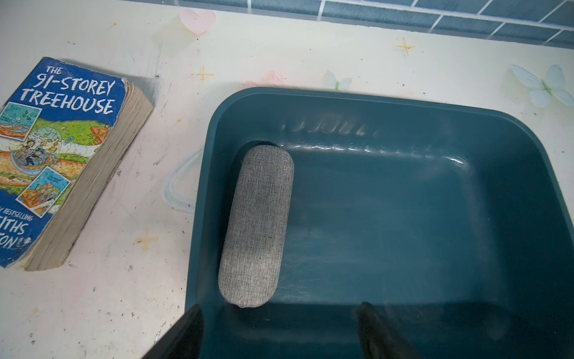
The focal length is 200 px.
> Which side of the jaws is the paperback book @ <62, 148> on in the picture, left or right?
left
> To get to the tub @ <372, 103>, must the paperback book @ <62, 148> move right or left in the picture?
right
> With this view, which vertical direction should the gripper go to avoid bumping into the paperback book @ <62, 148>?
down
